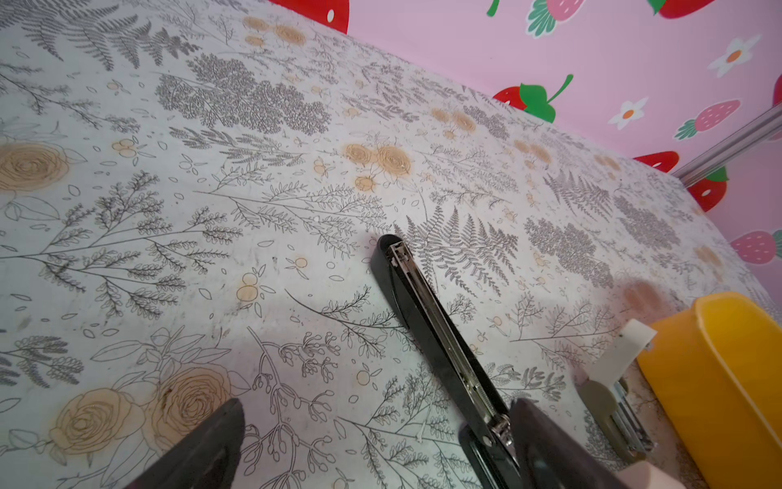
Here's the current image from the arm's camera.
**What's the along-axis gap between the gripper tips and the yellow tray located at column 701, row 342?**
Roughly 11.2 cm ahead of the tips.

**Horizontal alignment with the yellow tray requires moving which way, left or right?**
Right, I think.

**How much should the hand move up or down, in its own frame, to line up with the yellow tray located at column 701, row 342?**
You'd move 7.7 cm down.

